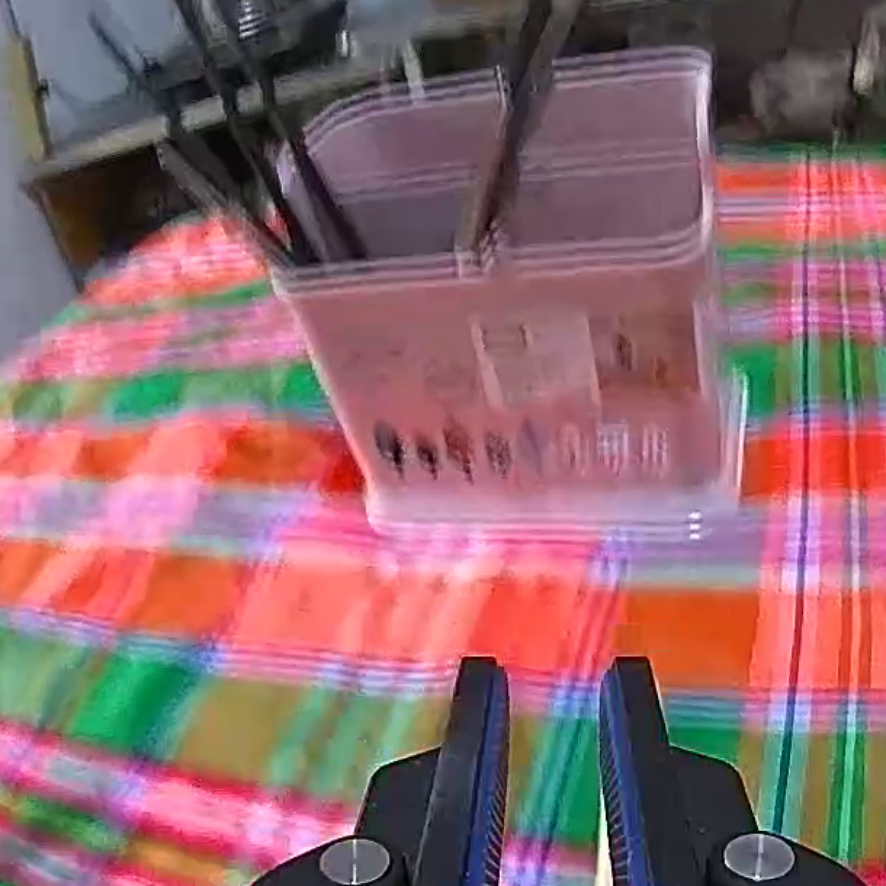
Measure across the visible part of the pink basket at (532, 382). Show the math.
Physical size ≈ 17.3 cm
Opposite edges: (482, 73), (524, 523)
Size in pixels = √((524 - 482)² + (523 - 73)²) = 452 px
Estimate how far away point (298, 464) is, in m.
0.387
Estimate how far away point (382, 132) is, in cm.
33.6
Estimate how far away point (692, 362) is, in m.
0.275
